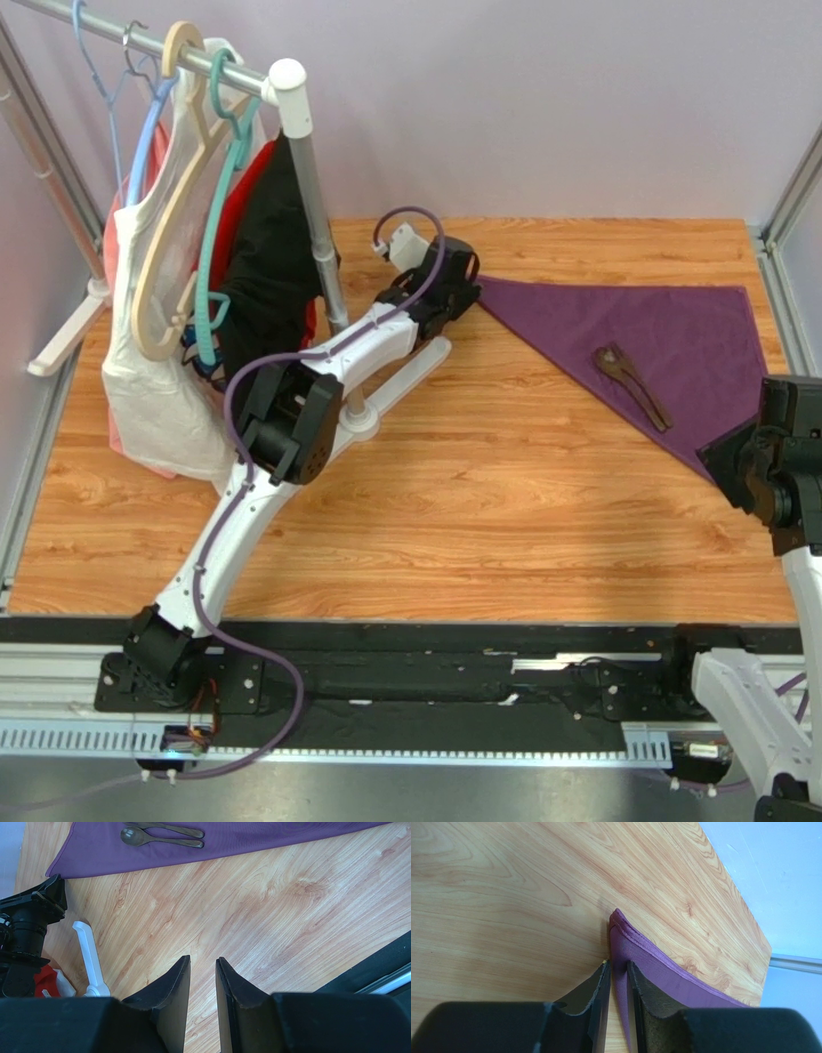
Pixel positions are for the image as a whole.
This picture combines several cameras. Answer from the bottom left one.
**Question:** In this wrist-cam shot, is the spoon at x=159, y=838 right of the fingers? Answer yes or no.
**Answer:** No

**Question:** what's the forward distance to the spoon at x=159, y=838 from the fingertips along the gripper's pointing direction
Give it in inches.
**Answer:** 10.5

